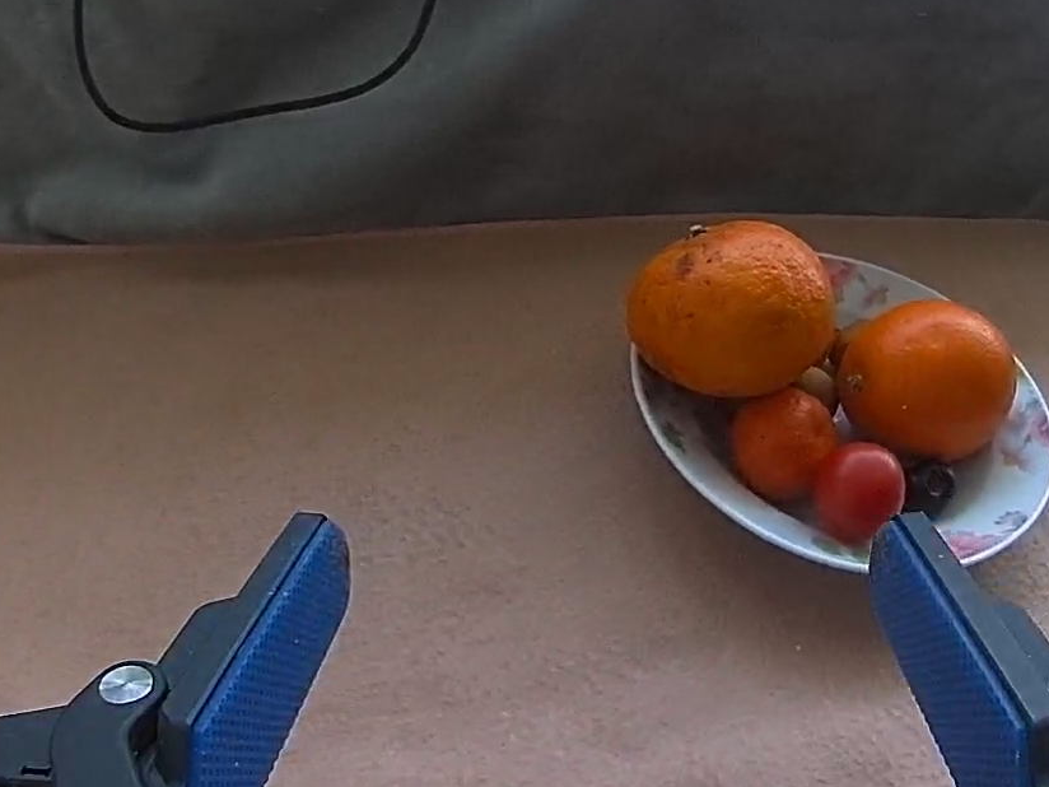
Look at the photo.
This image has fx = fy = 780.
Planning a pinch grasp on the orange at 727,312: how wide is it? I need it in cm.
7.1cm
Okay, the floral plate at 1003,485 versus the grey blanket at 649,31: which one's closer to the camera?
the floral plate
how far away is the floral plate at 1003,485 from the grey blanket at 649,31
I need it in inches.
9.4in
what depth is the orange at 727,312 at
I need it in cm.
24.8cm
